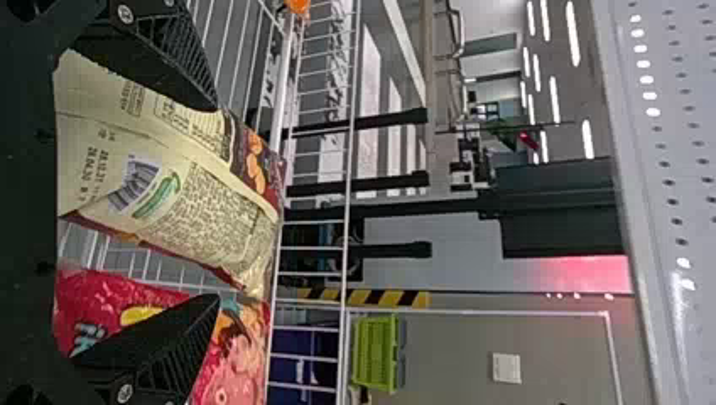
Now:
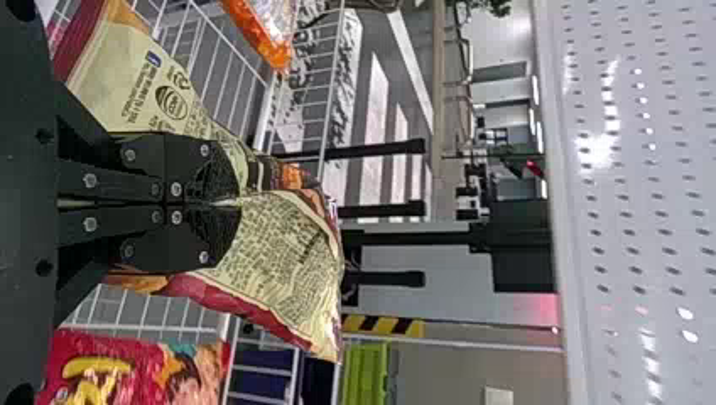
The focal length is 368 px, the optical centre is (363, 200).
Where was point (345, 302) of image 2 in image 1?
[349, 278]
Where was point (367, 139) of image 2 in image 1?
[362, 113]
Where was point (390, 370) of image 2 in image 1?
[400, 341]
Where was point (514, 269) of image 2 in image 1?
[523, 234]
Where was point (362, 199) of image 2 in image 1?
[359, 173]
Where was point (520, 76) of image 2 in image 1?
[510, 49]
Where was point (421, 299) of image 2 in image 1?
[428, 270]
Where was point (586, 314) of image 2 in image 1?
[660, 248]
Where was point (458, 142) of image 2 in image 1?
[451, 117]
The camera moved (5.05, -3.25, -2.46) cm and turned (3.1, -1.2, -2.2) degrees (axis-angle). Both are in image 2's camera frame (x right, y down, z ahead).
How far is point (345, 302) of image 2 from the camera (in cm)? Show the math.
In image 1: (349, 278)
Lens distortion: small
With the camera's turn undone = (349, 278) rotated by (-3.1, 1.2, 2.2) degrees = (353, 299)
Parallax in x = 353 - 345 = 8 px, too small to triangulate
Depth by eye ~ 214.2 cm
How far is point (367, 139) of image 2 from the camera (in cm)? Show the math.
In image 1: (362, 113)
Lens distortion: small
With the camera's turn undone = (362, 113) rotated by (-3.1, 1.2, 2.2) degrees = (373, 134)
Parallax in x = 373 - 367 = 6 px, too small to triangulate
Depth by eye ~ 351.6 cm
